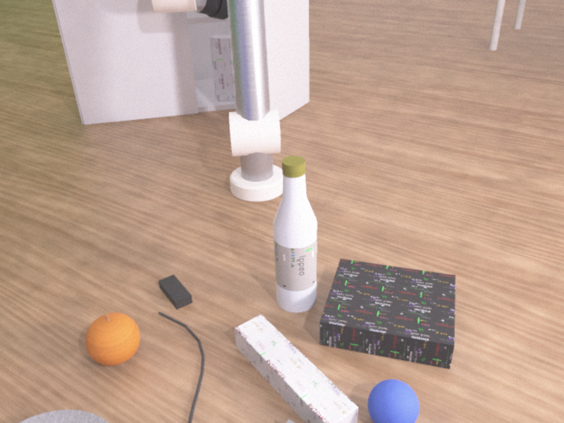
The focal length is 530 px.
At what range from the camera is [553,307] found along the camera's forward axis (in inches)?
29.96

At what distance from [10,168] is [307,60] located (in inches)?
31.76

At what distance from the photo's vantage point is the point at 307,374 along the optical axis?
623 millimetres

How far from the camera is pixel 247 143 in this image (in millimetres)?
991

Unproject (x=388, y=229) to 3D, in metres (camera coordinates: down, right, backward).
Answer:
(0.032, 0.193, -0.949)

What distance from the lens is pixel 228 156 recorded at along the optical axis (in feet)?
4.040

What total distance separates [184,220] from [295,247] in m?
0.354

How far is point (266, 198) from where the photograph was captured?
3.419 feet

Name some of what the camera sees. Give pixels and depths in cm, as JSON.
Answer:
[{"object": "block", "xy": [175, 292], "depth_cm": 79.4}, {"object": "box", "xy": [391, 313], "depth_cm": 69.8}, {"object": "bottle", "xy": [295, 241], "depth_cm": 70.4}, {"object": "ball", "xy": [393, 402], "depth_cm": 56.7}]

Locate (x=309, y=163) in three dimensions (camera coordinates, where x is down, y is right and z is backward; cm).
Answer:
(-10.9, 6.1, -118.9)

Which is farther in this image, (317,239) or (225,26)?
(225,26)

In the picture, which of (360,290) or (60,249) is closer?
(360,290)

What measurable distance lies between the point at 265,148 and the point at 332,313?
408mm

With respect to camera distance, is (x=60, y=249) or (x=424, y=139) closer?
(x=60, y=249)

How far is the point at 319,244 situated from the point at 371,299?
0.212 metres

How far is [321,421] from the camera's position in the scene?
57.1 cm

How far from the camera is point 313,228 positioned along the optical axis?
2.325ft

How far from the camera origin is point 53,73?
1.867 metres
